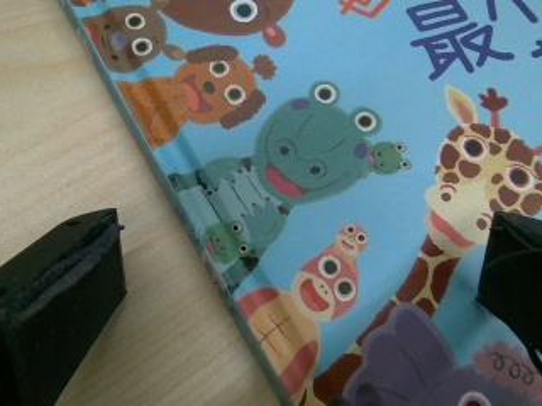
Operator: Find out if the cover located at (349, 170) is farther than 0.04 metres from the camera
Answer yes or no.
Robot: Yes
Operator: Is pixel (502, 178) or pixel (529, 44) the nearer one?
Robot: Pixel (502, 178)
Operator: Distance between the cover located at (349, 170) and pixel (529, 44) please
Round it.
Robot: 0.09 metres
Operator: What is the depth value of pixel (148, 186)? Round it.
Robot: 0.11 metres
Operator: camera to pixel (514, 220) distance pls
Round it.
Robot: 0.08 metres
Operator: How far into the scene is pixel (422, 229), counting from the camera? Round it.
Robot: 0.10 metres
